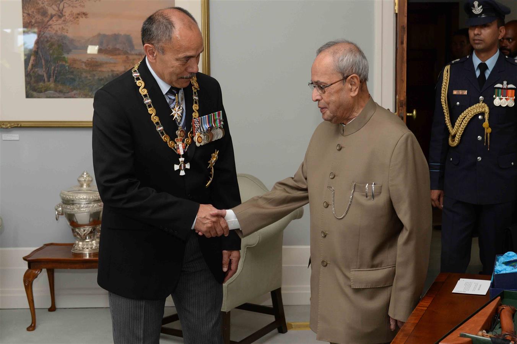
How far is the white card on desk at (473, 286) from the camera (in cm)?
198.9
